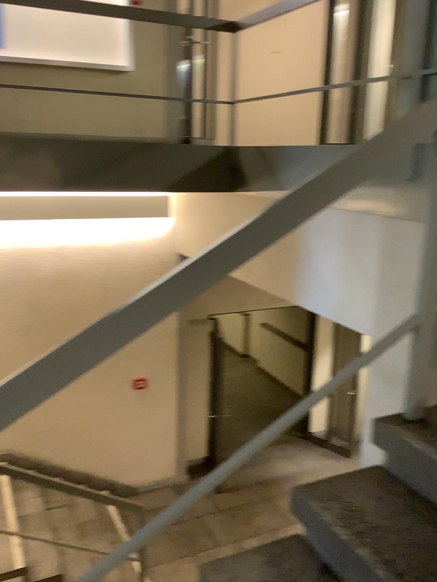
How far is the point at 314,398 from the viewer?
146cm

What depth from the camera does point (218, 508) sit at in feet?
5.56

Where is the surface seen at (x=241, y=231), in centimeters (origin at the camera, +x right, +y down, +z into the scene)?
(6, -14, 132)

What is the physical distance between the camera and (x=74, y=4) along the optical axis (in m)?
3.70

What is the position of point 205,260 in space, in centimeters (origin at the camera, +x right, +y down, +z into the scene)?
(-3, -7, 127)

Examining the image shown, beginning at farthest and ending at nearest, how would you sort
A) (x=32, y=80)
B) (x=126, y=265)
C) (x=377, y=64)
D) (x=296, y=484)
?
1. (x=32, y=80)
2. (x=377, y=64)
3. (x=296, y=484)
4. (x=126, y=265)

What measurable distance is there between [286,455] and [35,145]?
299 cm

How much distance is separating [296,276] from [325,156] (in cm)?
125

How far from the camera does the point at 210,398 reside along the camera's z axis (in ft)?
3.58

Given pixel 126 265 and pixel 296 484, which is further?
pixel 296 484

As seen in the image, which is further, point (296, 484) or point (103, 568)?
point (296, 484)

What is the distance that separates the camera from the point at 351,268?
11.4ft

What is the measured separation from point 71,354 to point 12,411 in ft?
0.54

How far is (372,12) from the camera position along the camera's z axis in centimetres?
274

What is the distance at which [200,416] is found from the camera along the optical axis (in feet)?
3.70

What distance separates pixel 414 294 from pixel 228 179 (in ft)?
6.02

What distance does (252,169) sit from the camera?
4029mm

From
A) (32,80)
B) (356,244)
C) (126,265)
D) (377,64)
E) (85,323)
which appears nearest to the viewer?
(85,323)

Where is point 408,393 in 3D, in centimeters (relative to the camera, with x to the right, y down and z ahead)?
(95, 51, 275)

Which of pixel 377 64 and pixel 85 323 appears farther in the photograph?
pixel 377 64

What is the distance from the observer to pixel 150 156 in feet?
13.7

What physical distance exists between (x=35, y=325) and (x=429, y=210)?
1.98 meters

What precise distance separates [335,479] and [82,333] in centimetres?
91
